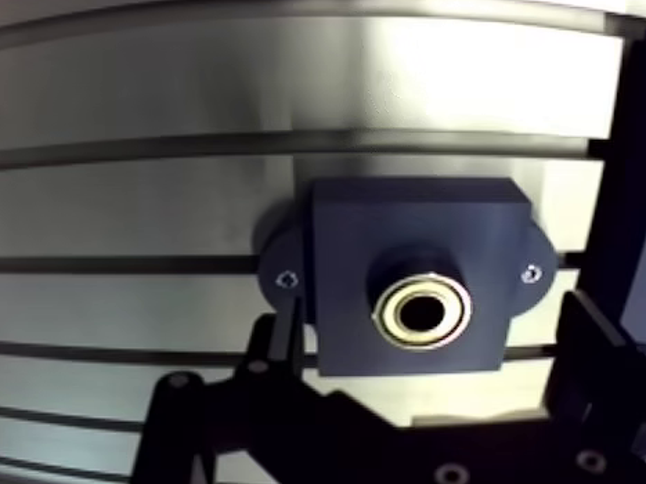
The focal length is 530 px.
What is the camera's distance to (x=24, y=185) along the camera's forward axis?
0.639 ft

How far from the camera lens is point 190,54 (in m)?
0.172

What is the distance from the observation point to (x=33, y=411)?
25.7cm

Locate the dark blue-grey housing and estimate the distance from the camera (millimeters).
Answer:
(407, 224), 174 millimeters

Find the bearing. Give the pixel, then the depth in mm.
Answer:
[383,313], 182 mm

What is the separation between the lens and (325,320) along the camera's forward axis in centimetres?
19.2

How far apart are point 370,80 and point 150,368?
0.537 feet

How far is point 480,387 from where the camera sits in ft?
0.794

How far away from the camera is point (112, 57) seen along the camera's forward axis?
0.172 m

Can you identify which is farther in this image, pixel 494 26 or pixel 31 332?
pixel 31 332

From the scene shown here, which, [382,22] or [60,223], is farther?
[60,223]

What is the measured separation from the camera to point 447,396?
0.799 ft

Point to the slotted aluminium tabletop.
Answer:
(103,203)

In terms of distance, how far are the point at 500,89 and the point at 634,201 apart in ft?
0.220

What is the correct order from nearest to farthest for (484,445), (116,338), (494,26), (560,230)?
1. (484,445)
2. (494,26)
3. (560,230)
4. (116,338)

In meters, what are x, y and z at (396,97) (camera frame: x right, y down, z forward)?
(0.025, -0.050, 0.178)

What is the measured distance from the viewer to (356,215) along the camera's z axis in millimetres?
173

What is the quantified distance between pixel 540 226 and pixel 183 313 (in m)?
0.154

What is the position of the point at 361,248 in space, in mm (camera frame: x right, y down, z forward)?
(13, 2, 179)

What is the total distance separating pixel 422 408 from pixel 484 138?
0.133 m
